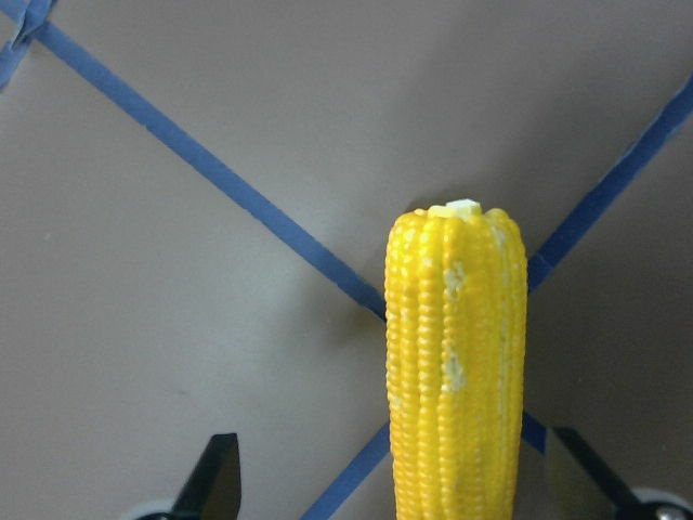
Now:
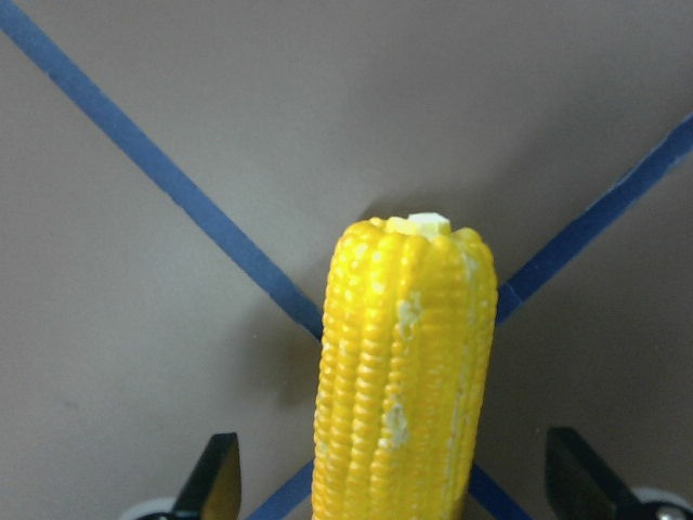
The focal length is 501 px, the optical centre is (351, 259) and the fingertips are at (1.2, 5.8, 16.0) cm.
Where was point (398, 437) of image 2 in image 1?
[457, 382]
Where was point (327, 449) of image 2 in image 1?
[400, 400]
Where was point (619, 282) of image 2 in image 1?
[635, 241]
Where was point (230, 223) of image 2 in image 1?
[299, 229]
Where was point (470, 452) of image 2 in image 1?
[519, 394]
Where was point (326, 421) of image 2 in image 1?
[397, 378]
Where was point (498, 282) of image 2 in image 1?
[527, 250]
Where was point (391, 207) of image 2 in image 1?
[430, 199]
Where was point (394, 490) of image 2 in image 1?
[458, 426]
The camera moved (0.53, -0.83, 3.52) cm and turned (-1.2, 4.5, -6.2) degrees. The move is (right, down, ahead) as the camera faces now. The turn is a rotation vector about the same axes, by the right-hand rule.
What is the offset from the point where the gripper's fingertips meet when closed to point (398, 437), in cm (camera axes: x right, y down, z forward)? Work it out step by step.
Same point in image 1: (457, 382)
Lens distortion: small
With the camera's turn undone = (457, 382) rotated by (1.2, -4.5, 6.2) degrees = (403, 378)
Parallax in y = 378 - 437 = -59 px
Pixels from centre = 378 - 259 = 119 px
Depth = (focal length · move down - pixels from centre · move ahead) / parallax = (501 · (-0.83) - 119 · 3.52) / (-59) = (-415.83 - 418.88) / (-59) = -834.71 / (-59) = 14.1 cm
Right of the camera = (x - centre x) · depth / focal length = (398 - 351) · 14.1 / 501 = 1.3 cm
Down from the camera = (y - centre y) · depth / focal length = (437 - 259) · 14.1 / 501 = 5.0 cm
Offset = (right, down, depth) - fingertips = (1.3, 5.0, 14.1) - (1.2, 5.8, 16.0) = (0.1, -0.8, -1.9) cm
Between the fingers? yes
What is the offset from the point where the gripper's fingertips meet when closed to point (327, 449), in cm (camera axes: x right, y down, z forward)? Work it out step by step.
Same point in image 1: (400, 400)
Lens distortion: small
With the camera's turn undone = (400, 400) rotated by (1.2, -4.5, 6.2) degrees = (346, 391)
Parallax in y = 391 - 449 = -58 px
Pixels from centre = 391 - 259 = 132 px
Depth = (focal length · move down - pixels from centre · move ahead) / parallax = (501 · (-0.83) - 132 · 3.52) / (-58) = (-415.83 - 464.64) / (-58) = -880.47 / (-58) = 15.2 cm
Right of the camera = (x - centre x) · depth / focal length = (327 - 351) · 15.2 / 501 = -0.7 cm
Down from the camera = (y - centre y) · depth / focal length = (449 - 259) · 15.2 / 501 = 5.8 cm
Offset = (right, down, depth) - fingertips = (-0.7, 5.8, 15.2) - (1.2, 5.8, 16.0) = (-1.9, 0.0, -0.8) cm
Between the fingers? yes
